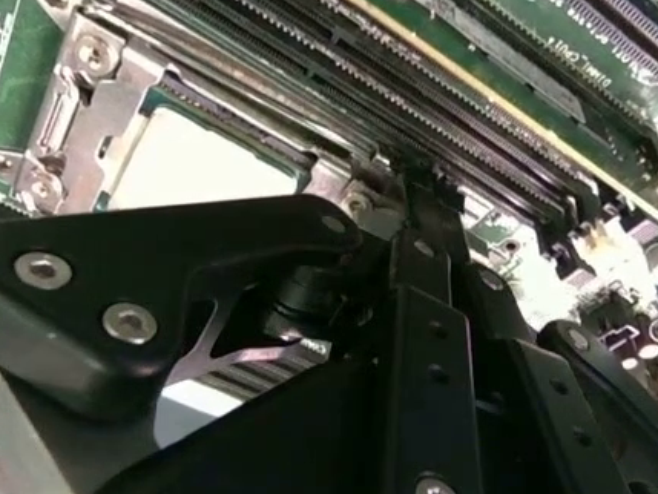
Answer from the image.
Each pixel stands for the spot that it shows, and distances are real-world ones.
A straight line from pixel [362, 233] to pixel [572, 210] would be 5.7cm long.
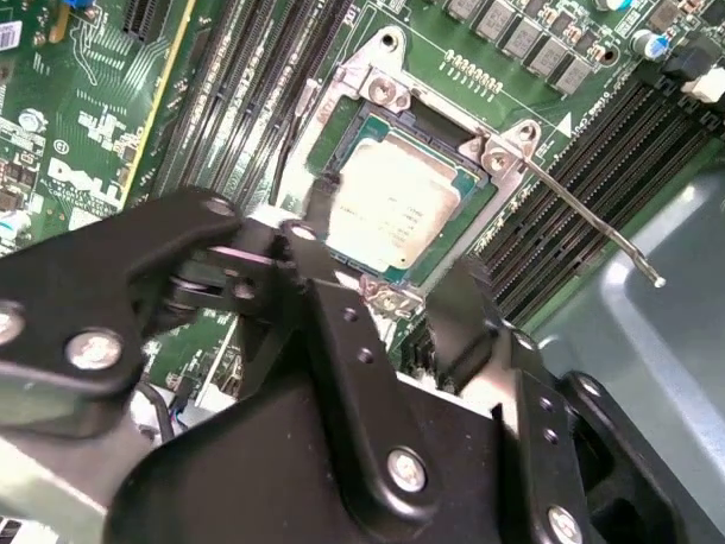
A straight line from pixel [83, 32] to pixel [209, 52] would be 4.0cm long.
